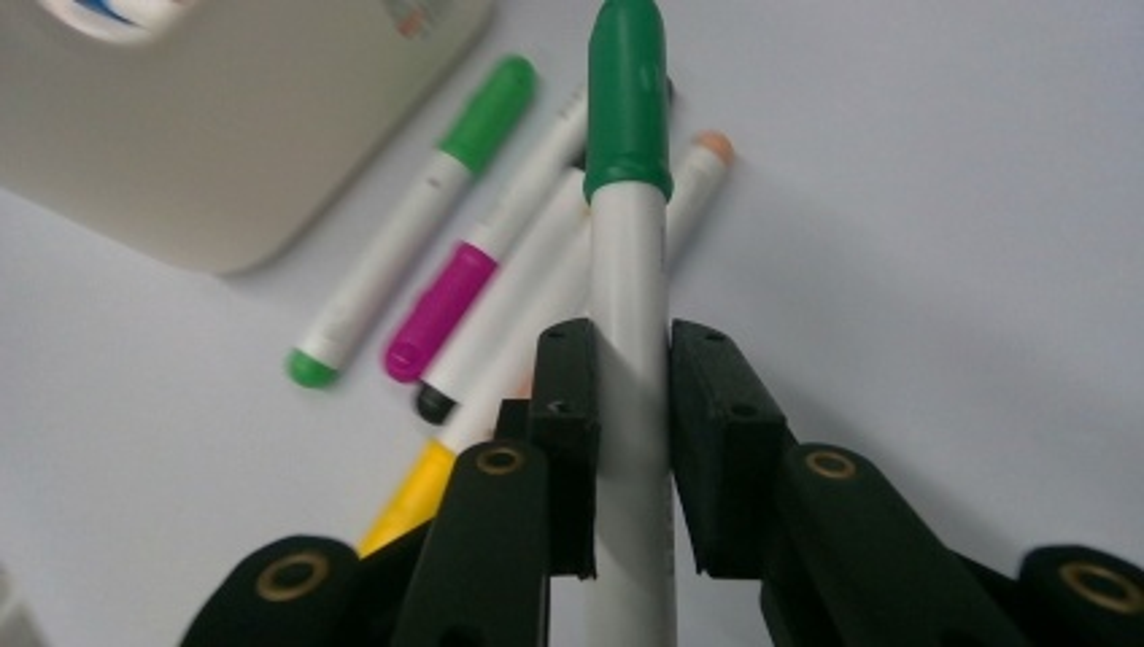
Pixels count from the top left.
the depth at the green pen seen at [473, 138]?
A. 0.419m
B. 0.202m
B. 0.202m
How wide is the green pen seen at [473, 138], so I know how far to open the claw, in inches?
0.6in
